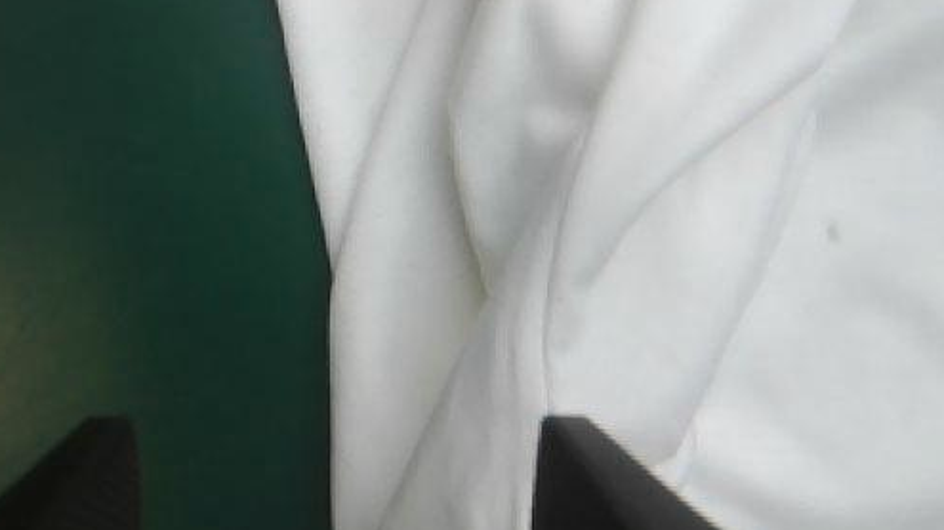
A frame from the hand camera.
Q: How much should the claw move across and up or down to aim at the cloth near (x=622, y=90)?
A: right: 5.8 cm and up: 3.2 cm
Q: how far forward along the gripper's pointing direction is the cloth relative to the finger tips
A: 8.8 cm
